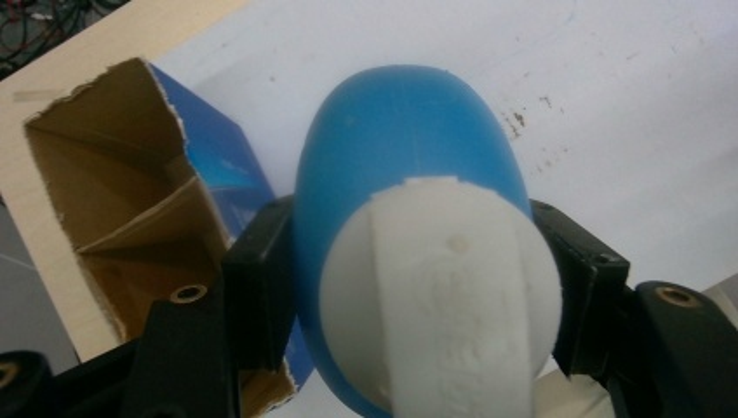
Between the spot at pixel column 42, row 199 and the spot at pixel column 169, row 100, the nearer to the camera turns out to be the spot at pixel column 169, row 100.
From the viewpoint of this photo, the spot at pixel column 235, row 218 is 0.27 meters away.
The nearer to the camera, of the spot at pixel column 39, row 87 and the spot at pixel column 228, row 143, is the spot at pixel column 228, row 143.
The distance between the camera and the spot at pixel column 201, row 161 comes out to 0.26 meters.
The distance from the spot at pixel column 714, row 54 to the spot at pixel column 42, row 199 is 0.76 meters.
